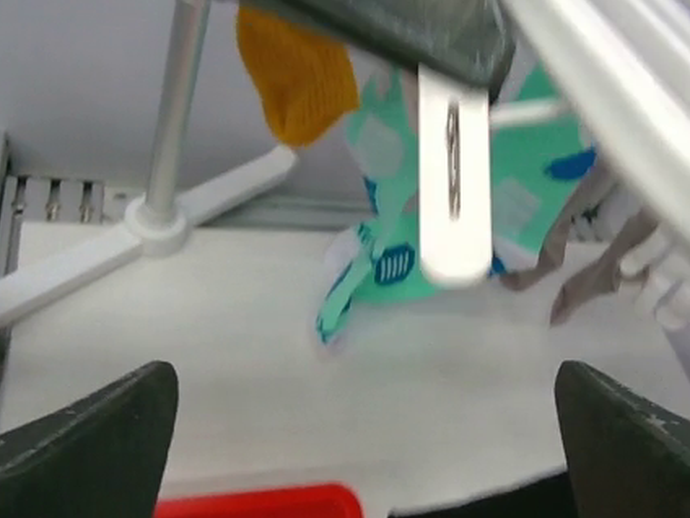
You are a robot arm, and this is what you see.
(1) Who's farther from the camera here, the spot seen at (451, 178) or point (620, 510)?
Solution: the spot seen at (451, 178)
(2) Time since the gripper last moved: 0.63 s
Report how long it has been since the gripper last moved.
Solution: It has been 0.63 s since the gripper last moved.
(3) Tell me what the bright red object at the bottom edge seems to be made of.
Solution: It seems to be made of plastic.
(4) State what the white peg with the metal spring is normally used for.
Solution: It is normally used to hold laundry in place while it dries.
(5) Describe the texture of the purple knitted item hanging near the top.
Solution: The knitted item hanging near the top is orange-yellow rather than purple, and it has a ribbed texture.
